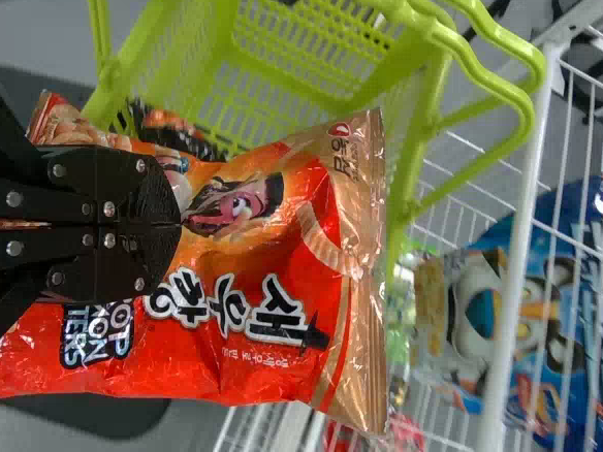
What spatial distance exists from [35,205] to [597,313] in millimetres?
425

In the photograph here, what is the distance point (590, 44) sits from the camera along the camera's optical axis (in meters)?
1.946

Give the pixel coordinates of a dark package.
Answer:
(172, 126)

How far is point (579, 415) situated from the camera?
13.43 inches

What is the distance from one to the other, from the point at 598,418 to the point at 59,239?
0.417 metres

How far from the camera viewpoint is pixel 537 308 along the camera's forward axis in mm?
395

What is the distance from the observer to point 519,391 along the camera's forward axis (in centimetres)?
38.4

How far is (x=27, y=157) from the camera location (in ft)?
0.343

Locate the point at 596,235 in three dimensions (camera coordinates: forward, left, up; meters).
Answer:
(0.373, -0.279, -0.009)

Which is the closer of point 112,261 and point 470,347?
point 112,261

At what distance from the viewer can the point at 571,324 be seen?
364mm

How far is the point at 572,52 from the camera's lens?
189.8 cm

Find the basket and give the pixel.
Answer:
(223, 65)

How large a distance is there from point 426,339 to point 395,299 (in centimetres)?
25.6

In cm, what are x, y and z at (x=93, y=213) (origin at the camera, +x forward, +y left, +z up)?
(12.6, 6.4, 0.4)

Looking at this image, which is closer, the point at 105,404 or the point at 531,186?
the point at 531,186

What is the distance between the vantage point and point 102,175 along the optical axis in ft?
0.419

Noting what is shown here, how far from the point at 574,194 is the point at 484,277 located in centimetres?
12.6

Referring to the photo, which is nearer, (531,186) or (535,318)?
(531,186)
